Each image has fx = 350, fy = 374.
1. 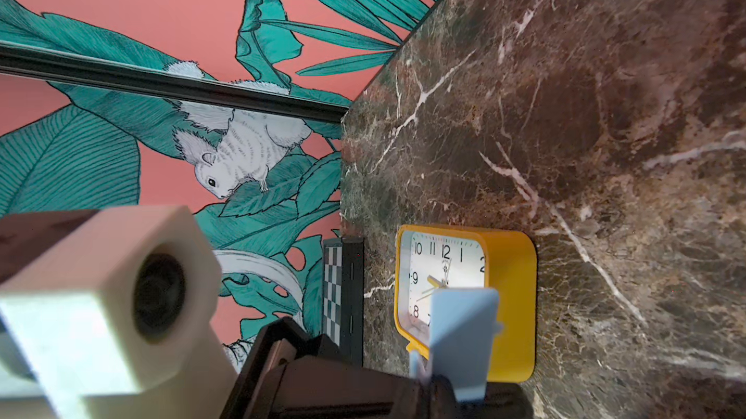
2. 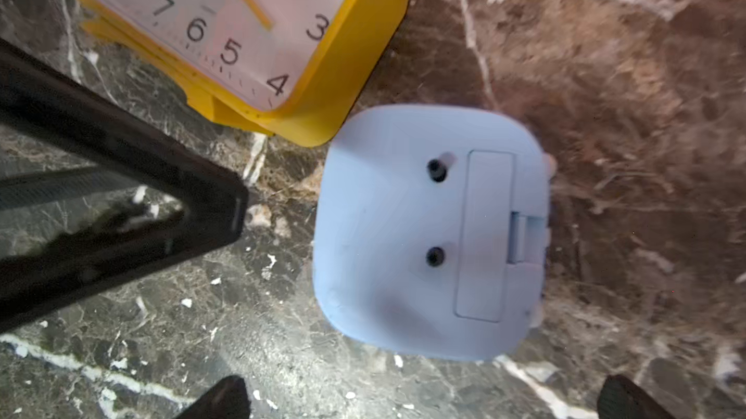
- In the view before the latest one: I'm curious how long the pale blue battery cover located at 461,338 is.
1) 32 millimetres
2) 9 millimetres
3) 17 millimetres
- 1)
